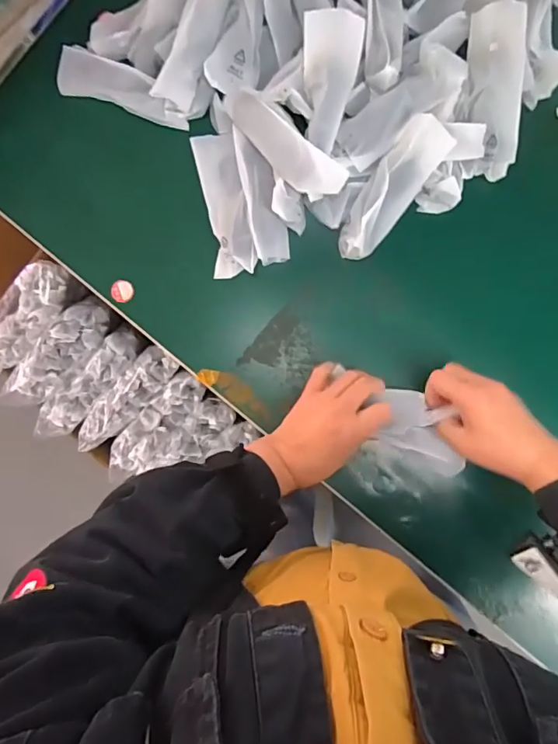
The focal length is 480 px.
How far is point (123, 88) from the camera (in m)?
0.511
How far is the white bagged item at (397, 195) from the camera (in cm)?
48.8
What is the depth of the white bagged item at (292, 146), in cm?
48.5
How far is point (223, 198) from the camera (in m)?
0.504
